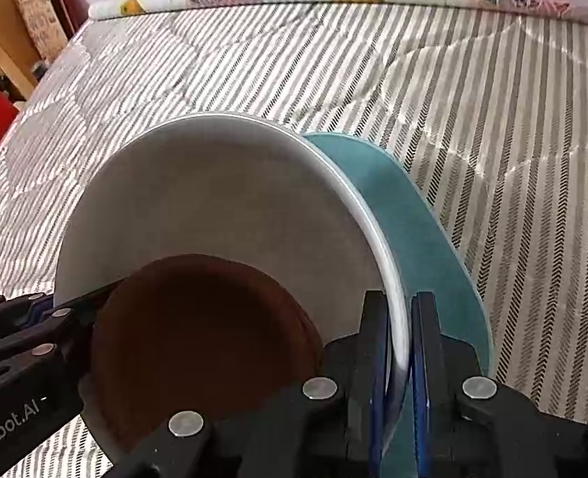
What's the range from the camera to point 221,451? Give it in cm. Roughly is fine. Tell me briefly.
=> The image puts point 221,451 at a depth of 7 centimetres.
Point 573,205 to point 34,195, how far? Give it in cm. Roughly is fine. Tell me briefly.
=> The Euclidean distance from point 573,205 to point 34,195 measures 38 centimetres.
Depth of point 573,205 from the viewer? Give it in cm. Roughly is fine. Tell me briefly.
=> The depth of point 573,205 is 17 centimetres.
Guess how far point 34,195 is from the lens. Give it in cm. Roughly is fine. Use a full sentence.
=> The estimated depth of point 34,195 from the camera is 31 centimetres.
Which of point 389,216 and point 541,433 is at the greater distance from the camera? Use a full sentence.
=> Comparing point 389,216 with point 541,433, the object at greater depth is point 389,216.
Camera-to-point 170,359 range? Give it in cm. Roughly is fine. Tell me briefly.
=> The scene depth at point 170,359 is 13 centimetres.
What distance separates point 233,323 from point 541,433? Give it in cm. Roughly is fine. Tell me briefly.
=> The distance from point 233,323 to point 541,433 is 9 centimetres.
Need depth of point 233,323 from the camera. Give it in cm. Roughly is fine. Use a full sentence.
=> The estimated depth of point 233,323 from the camera is 13 centimetres.
